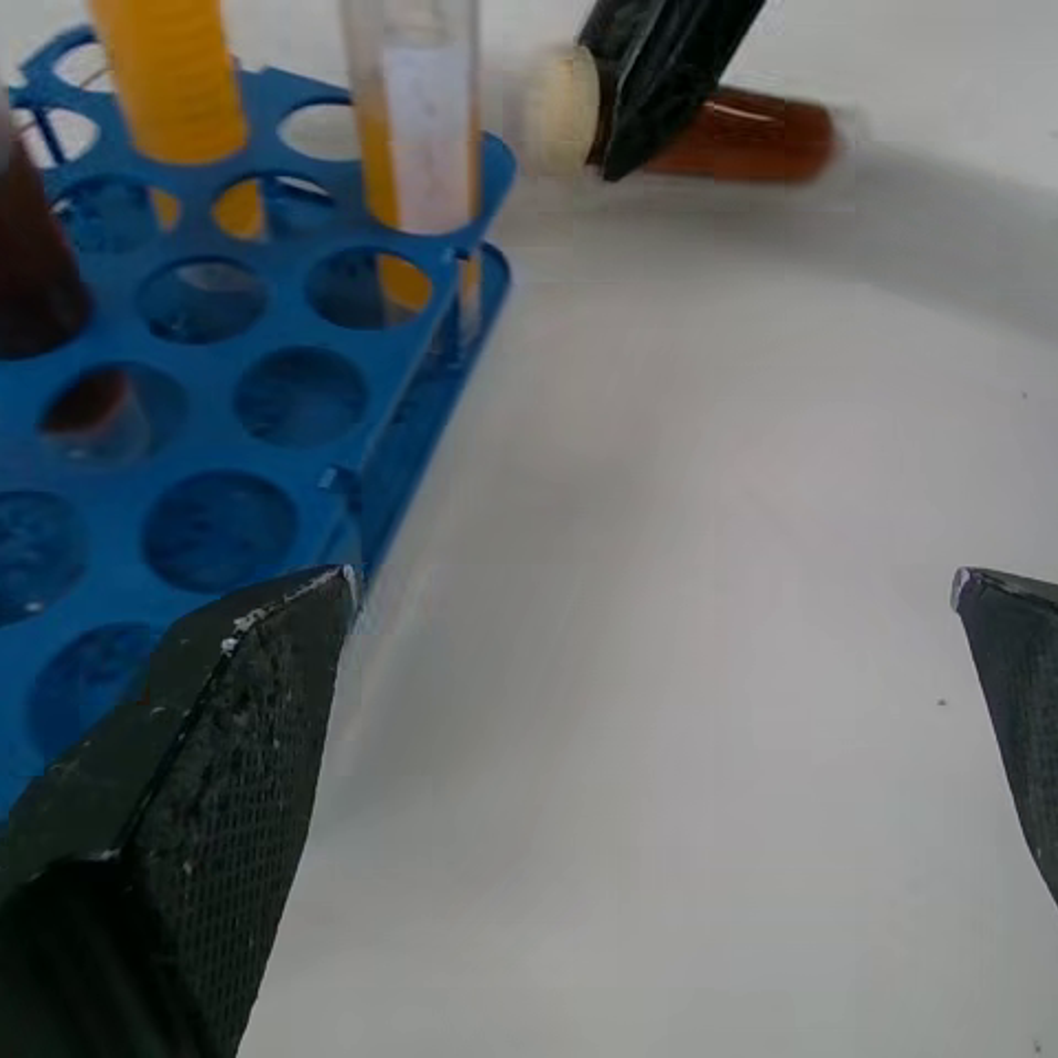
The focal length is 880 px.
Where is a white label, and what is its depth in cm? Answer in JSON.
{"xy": [428, 78], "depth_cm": 18.2}
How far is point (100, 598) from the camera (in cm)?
15.1
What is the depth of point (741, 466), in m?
0.244
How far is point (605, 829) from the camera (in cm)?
18.5
